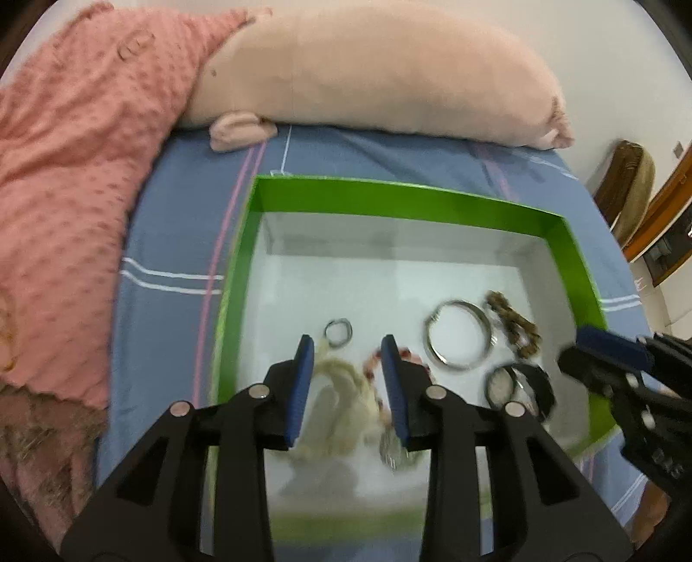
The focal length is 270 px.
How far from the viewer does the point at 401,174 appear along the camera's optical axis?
0.286 meters

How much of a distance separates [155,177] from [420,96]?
333 mm

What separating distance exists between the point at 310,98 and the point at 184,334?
28.3 cm

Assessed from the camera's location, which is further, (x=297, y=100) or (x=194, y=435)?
(x=297, y=100)

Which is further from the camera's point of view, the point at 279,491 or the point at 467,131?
the point at 467,131

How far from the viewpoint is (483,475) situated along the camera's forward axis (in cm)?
13.5

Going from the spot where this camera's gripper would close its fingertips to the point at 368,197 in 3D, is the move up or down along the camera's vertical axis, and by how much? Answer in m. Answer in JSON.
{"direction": "up", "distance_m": 0.089}

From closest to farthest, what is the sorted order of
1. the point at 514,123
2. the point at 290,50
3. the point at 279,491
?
the point at 279,491 → the point at 290,50 → the point at 514,123

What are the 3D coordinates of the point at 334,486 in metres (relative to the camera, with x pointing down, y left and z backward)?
(0.139, 0.007, -0.135)

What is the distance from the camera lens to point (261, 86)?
0.250 m

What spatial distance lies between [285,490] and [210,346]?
0.116 metres

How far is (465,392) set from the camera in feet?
0.575

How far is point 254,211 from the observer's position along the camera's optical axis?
161mm

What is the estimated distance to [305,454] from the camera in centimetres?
13.9

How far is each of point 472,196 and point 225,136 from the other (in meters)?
0.272

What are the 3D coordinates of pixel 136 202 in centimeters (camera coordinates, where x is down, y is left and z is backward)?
(-8.0, 23.1, -21.9)

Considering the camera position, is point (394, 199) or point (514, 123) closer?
point (394, 199)

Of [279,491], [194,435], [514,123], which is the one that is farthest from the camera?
[514,123]

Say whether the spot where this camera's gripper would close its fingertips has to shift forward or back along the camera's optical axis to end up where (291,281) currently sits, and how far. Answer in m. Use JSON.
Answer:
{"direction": "forward", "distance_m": 0.075}

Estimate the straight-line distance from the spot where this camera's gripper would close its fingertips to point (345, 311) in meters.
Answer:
0.068

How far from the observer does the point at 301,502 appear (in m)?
0.126

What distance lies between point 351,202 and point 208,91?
0.263m

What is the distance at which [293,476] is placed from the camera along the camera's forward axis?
13.5 cm

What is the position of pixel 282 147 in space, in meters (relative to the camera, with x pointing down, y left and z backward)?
(-0.156, 0.077, -0.294)

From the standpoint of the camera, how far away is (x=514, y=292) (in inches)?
8.83

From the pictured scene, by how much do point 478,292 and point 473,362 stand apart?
2.58 inches

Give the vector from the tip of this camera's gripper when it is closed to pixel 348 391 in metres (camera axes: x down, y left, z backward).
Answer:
(0.032, -0.002, -0.012)
